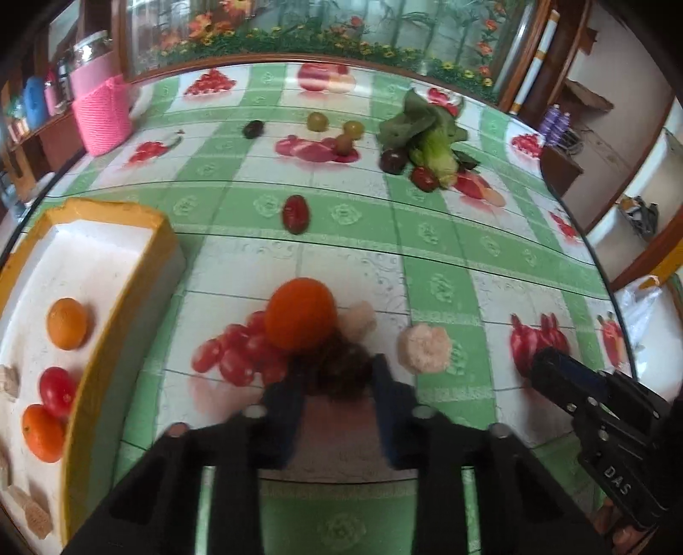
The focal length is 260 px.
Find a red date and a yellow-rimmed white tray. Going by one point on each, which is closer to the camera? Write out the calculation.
Red date: pixel (295, 214), depth ≈ 16.4 cm
Yellow-rimmed white tray: pixel (124, 214), depth ≈ 11.1 cm
Comparison: 11.1 < 16.4
Closer: yellow-rimmed white tray
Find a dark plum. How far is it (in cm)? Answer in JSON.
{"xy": [346, 363], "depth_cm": 11.3}
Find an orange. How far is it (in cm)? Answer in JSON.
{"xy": [299, 314], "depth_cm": 11.1}
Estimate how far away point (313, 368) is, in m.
0.116
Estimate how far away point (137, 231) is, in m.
0.121
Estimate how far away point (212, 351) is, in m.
0.123
